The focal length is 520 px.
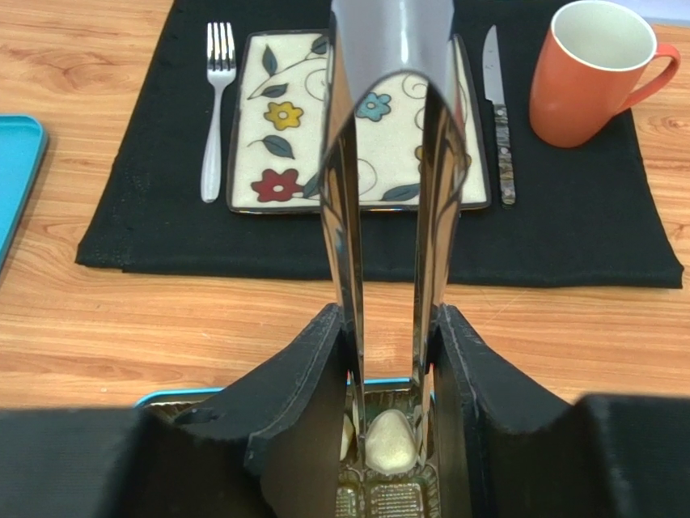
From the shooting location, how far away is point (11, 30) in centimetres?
55.1

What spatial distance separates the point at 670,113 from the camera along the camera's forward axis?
489 millimetres

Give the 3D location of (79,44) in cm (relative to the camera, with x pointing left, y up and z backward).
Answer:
(26.4, 21.4, -54.0)

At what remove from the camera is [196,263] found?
40.3 cm

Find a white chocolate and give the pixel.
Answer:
[391,441]

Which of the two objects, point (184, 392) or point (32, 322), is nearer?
point (184, 392)

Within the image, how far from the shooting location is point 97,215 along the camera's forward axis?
0.429m

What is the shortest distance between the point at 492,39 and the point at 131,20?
1.233 feet

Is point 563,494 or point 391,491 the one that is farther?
point 391,491

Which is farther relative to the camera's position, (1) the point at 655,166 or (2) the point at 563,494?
(1) the point at 655,166

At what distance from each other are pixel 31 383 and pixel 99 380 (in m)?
0.046

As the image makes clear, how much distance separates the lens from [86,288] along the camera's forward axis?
409mm

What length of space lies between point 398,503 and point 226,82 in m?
0.394

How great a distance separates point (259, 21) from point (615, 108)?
35.6cm

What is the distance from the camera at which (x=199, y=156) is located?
18.07 inches

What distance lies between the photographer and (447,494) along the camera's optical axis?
0.289 feet

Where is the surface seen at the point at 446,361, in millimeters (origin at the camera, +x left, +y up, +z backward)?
(-20, -20, -99)

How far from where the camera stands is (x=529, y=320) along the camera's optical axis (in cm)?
38.8
